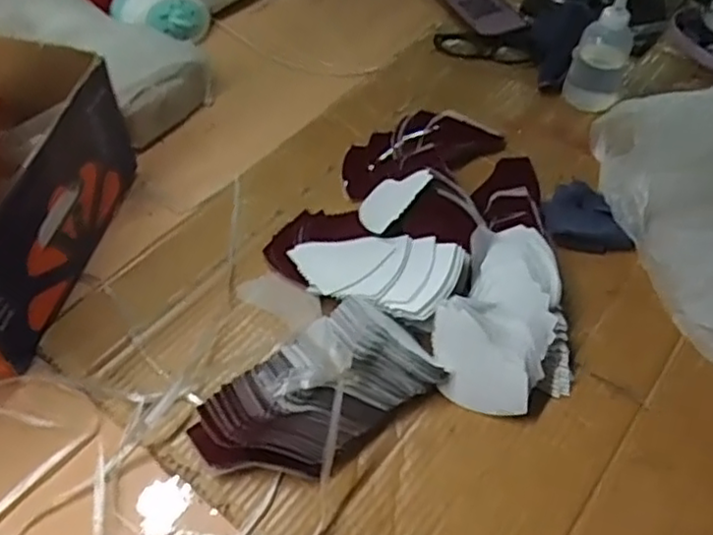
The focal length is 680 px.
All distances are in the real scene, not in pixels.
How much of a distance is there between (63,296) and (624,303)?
52.9 cm

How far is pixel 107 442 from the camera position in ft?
1.858

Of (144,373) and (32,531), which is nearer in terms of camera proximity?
(32,531)

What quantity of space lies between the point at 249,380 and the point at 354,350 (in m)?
0.087

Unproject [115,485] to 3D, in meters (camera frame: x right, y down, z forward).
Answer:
(-0.189, 0.171, 0.540)

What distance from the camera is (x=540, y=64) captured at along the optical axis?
0.861 metres

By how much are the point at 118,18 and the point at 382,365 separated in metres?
0.564

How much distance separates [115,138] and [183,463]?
0.332 meters

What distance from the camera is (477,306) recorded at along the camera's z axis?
576 mm

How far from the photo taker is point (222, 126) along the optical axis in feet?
2.726

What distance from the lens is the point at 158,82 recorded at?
762 millimetres

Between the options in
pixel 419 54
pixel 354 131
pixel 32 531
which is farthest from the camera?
pixel 419 54

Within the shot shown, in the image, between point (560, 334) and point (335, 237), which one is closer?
point (560, 334)

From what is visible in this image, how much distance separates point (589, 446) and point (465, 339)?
0.135 meters

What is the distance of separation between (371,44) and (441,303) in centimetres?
65.3

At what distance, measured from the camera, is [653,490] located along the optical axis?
0.542 m

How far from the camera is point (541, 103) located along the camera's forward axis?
2.692ft

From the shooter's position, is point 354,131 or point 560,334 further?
point 354,131

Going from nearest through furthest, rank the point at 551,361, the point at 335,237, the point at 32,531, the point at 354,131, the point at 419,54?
the point at 32,531, the point at 551,361, the point at 335,237, the point at 354,131, the point at 419,54

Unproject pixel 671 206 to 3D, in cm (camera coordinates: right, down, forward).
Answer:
(32.8, -6.4, 69.3)

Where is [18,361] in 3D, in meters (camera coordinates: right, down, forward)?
(-0.287, 0.080, 0.588)

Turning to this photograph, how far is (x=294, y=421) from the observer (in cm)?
53.3

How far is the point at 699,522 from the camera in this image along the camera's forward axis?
0.529 metres
